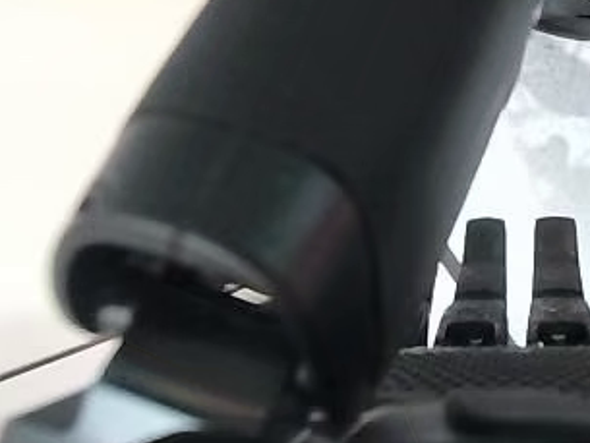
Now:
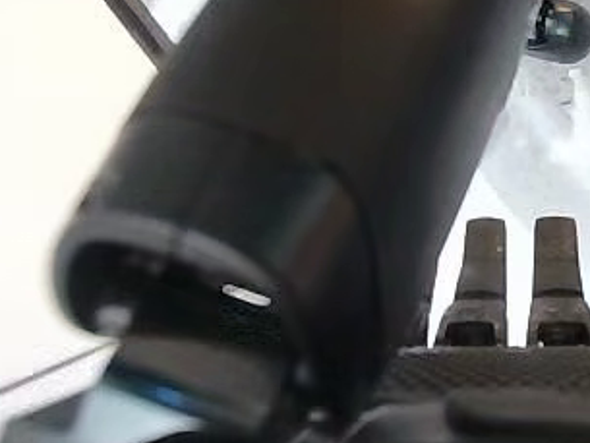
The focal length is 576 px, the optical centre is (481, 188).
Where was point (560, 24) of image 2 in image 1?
out of view
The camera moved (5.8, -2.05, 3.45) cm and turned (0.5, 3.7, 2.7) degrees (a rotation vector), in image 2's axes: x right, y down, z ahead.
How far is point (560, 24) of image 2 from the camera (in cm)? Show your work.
Match in image 1: out of view, so can't triangulate
Estimated depth ≈ 51.3 cm
